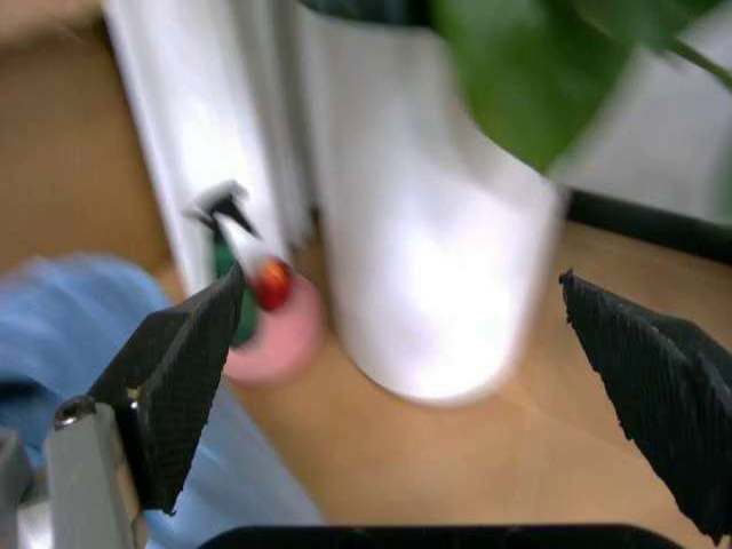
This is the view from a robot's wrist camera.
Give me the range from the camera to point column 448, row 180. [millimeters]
387 mm.

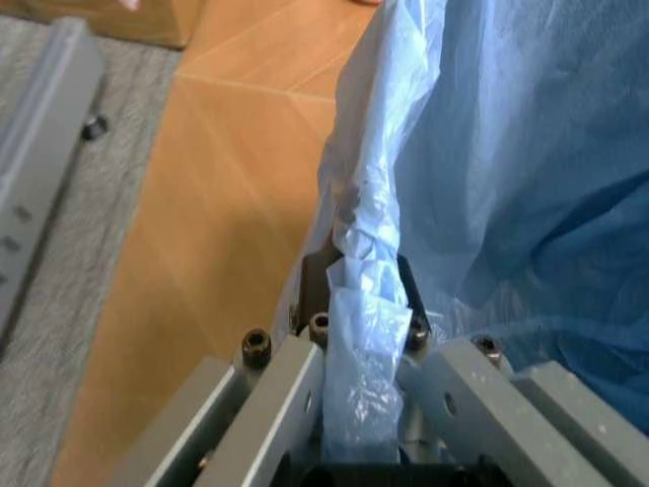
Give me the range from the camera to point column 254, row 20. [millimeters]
622 mm.

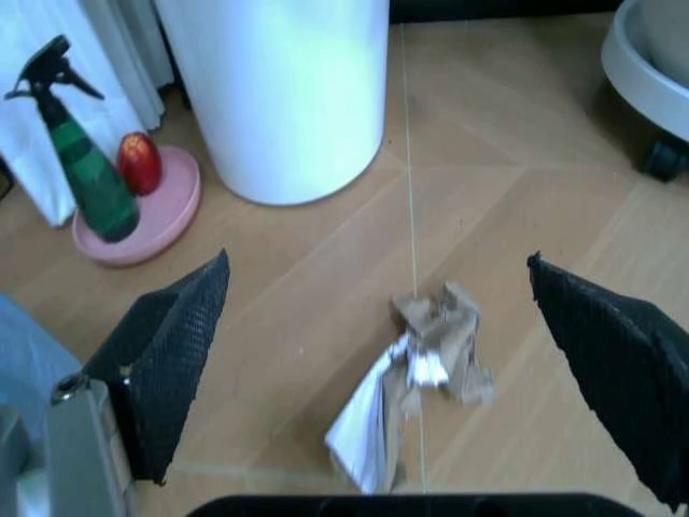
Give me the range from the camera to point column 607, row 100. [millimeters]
665 mm.

